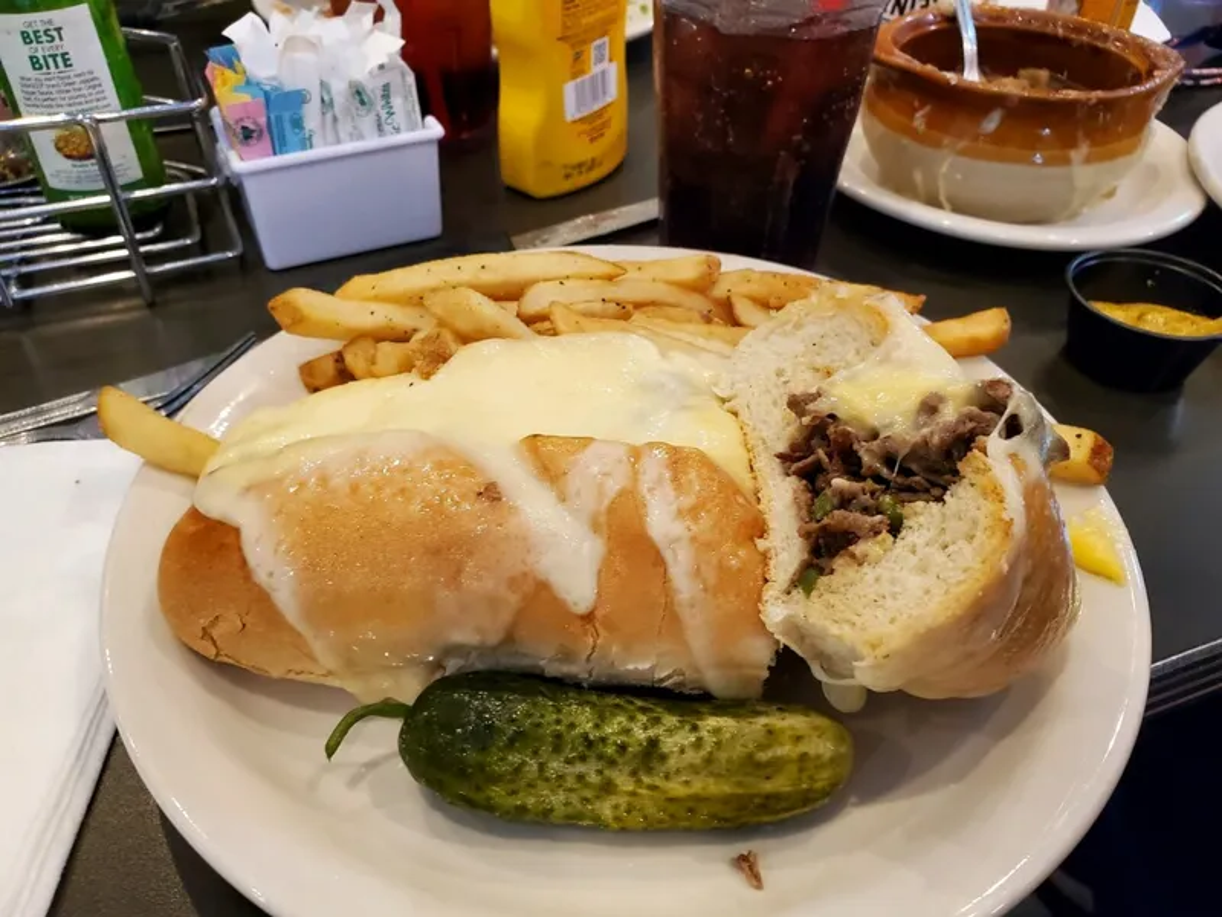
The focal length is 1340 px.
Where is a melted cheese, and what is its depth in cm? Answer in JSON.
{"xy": [494, 436], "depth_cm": 38.5}
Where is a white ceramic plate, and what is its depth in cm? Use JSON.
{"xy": [1091, 230], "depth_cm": 54.3}
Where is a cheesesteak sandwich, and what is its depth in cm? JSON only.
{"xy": [640, 520], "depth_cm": 37.3}
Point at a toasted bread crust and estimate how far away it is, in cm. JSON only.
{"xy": [443, 543], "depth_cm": 36.7}
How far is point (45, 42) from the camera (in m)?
0.483
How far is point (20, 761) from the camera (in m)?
0.352
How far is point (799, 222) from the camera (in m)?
0.529
